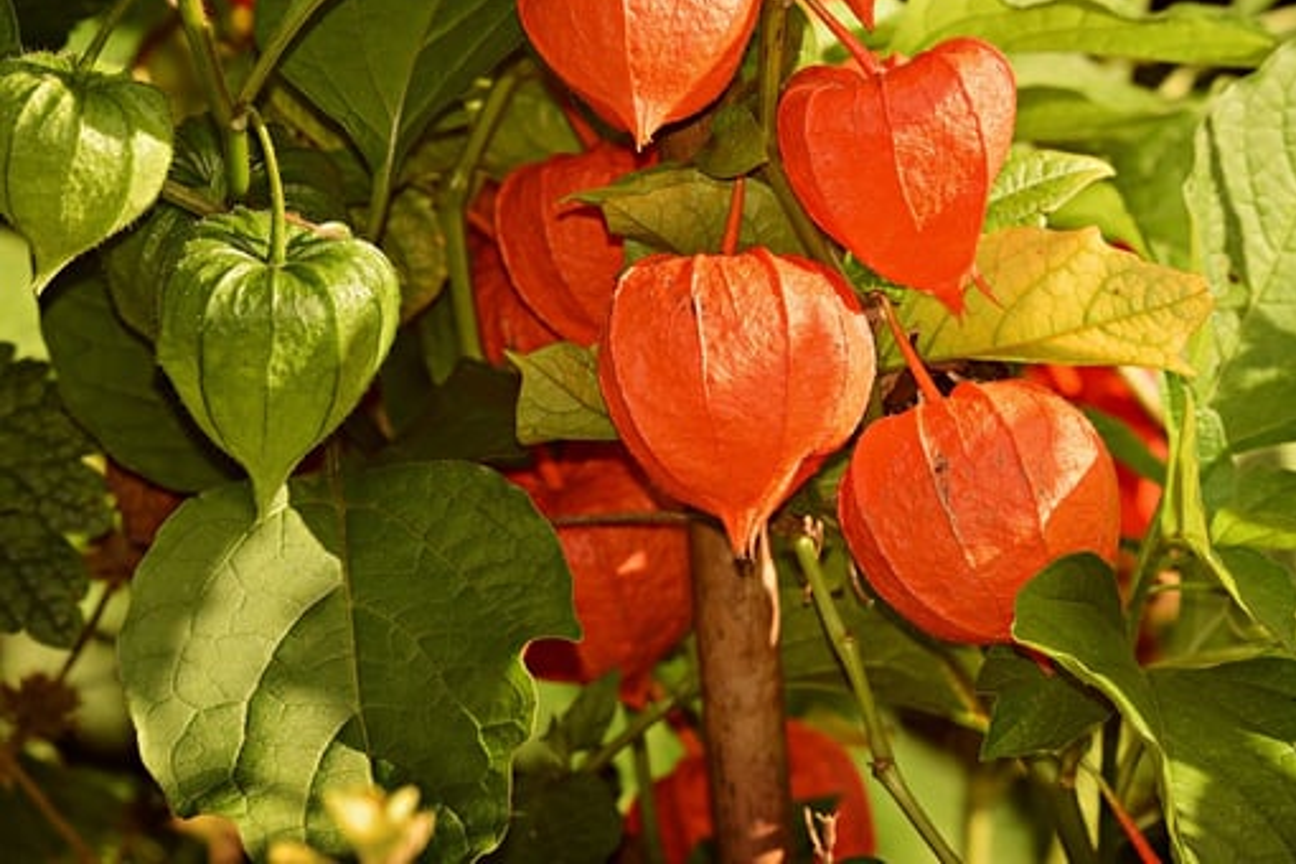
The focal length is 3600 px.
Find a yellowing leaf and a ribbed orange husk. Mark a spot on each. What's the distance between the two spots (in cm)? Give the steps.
Yellowing leaf: at (1063, 306), depth ≈ 64.0 cm
Ribbed orange husk: at (735, 377), depth ≈ 59.5 cm
Offset in the image plane ≈ 5.9 cm
Depth offset = 64.0 − 59.5 = 4.5 cm
Straight-line distance = √(offset in the image plane² + depth offset²) = √(5.9² + 4.5²) = 7.4 cm
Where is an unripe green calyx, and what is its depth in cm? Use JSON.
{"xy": [275, 336], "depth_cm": 58.5}
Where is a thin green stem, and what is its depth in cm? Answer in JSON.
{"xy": [461, 209], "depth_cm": 71.6}
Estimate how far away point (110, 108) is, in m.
0.589
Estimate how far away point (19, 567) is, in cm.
72.3
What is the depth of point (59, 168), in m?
0.585
